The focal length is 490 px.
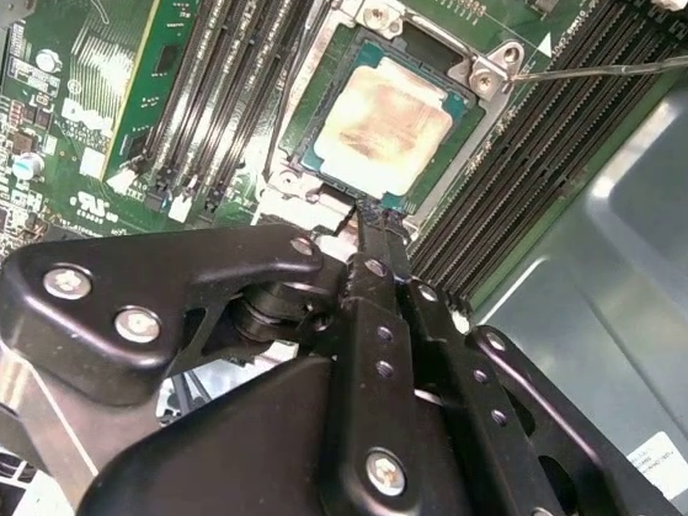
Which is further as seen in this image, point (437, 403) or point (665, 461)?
point (665, 461)

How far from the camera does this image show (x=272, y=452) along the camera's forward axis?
0.209 feet

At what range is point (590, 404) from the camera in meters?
0.166

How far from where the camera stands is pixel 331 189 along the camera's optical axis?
203mm

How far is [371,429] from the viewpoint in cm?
6.7

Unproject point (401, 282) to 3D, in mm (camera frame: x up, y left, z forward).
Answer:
(-7, -16, 134)

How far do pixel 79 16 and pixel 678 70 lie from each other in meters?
0.220

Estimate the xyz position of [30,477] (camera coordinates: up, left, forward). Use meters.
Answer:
(-0.103, 0.147, 0.223)

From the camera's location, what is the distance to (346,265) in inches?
4.99

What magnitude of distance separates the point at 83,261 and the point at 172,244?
0.72 inches

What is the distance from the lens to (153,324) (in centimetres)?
7.0

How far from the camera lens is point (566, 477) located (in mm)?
98

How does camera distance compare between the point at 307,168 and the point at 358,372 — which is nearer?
the point at 358,372

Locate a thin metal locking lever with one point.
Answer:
[612,69]

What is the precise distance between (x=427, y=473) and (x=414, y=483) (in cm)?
1.3

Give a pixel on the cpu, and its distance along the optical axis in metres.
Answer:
[382, 117], 0.183 metres

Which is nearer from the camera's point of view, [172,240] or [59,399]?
[59,399]

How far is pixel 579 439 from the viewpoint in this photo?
0.098 metres

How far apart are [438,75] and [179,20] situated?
92 millimetres
